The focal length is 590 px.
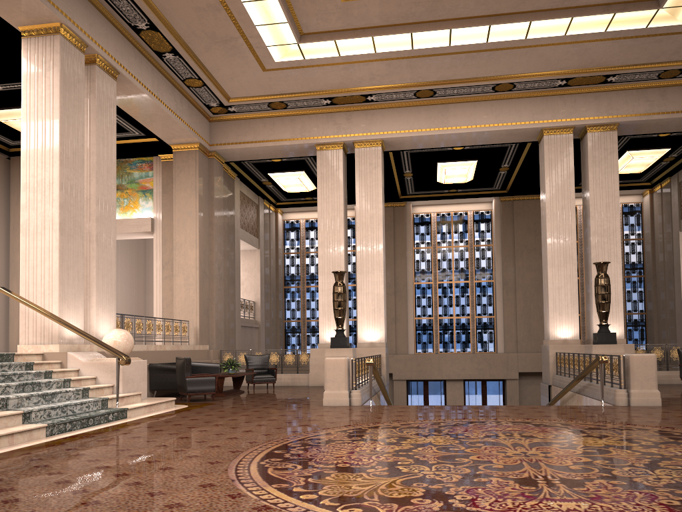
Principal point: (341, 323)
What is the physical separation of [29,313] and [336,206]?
820 cm

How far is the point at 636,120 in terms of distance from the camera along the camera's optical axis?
46.5 feet

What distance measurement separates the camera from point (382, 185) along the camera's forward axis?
1541 centimetres

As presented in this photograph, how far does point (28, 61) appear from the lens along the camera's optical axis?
31.9 ft

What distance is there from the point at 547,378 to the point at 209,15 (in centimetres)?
1095

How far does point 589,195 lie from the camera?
47.5 ft

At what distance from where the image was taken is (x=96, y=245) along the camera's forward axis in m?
10.6

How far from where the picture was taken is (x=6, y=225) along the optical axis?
53.4ft

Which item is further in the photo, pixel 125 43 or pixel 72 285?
pixel 125 43

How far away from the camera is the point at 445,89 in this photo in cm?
1434

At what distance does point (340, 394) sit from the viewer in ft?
32.3

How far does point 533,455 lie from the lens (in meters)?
5.22

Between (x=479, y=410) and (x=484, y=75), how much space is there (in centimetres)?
876

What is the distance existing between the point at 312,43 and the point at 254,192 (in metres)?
8.39

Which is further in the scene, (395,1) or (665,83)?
(665,83)

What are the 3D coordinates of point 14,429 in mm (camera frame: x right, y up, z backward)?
(-3518, -1138, -6332)

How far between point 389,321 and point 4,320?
12386mm

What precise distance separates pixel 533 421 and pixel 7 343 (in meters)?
14.5

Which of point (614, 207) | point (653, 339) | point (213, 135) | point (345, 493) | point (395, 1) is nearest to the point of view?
point (345, 493)

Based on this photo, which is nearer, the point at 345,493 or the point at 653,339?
the point at 345,493

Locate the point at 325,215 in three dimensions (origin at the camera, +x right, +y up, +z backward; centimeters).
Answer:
(-41, 285, -1544)

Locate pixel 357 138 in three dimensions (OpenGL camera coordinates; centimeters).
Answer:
(42, 480, -1522)

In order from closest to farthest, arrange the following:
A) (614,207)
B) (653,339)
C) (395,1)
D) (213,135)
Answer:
(395,1), (614,207), (213,135), (653,339)
